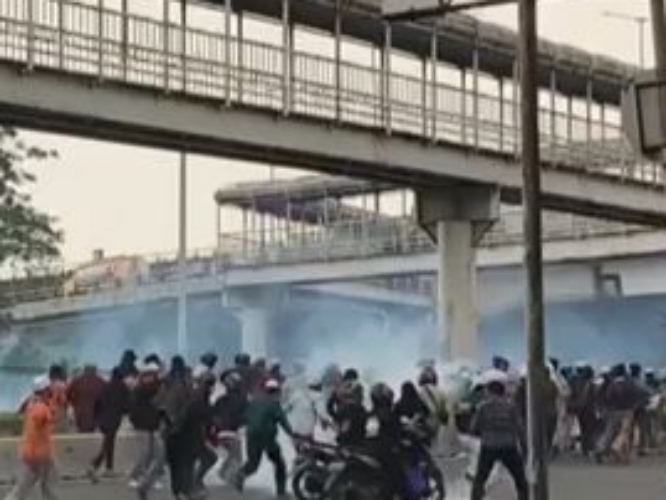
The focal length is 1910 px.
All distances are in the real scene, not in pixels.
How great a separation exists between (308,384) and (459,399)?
5420 millimetres

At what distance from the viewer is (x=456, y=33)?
3943 centimetres

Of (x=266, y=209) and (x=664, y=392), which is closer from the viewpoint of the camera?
(x=664, y=392)

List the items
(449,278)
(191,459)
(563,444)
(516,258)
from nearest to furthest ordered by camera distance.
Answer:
(191,459)
(563,444)
(449,278)
(516,258)

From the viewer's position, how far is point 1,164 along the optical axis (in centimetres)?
5364

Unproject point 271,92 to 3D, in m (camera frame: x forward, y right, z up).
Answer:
(34.59, -1.12, 2.84)

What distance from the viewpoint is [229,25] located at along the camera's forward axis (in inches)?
1340

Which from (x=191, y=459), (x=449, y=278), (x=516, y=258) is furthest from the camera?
(x=516, y=258)

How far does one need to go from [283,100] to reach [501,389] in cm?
1472

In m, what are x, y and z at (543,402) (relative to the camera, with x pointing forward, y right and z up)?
(7.11, 0.79, -0.57)

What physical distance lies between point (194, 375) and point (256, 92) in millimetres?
9917

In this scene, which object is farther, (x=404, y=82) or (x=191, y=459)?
(x=404, y=82)

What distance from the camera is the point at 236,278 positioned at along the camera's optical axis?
76013mm

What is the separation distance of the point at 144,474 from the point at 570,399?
12222mm

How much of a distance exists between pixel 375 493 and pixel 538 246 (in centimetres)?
1545

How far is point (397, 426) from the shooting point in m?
22.7

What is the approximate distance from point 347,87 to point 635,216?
12.2 metres

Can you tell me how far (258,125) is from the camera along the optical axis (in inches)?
1340

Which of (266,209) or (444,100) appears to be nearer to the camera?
(444,100)

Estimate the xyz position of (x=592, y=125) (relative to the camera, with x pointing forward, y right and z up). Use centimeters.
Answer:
(4423, 605, 291)

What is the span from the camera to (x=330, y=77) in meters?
36.3

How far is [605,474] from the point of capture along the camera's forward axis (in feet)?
100

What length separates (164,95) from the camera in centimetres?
3197
